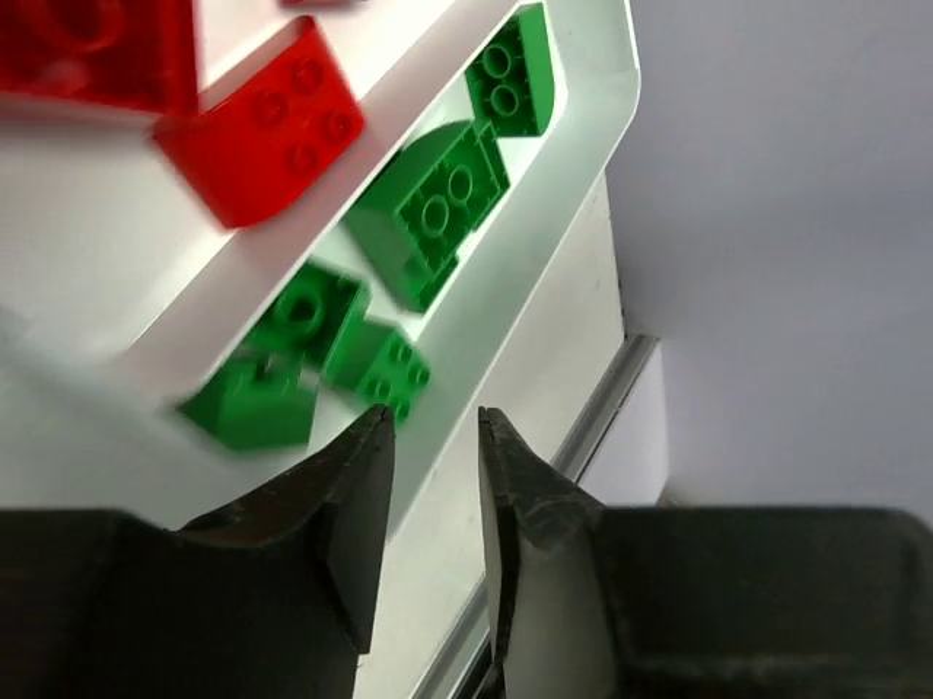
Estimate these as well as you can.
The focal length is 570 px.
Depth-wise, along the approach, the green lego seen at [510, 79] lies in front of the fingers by 15.8 centimetres.
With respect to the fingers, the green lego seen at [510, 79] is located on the right.
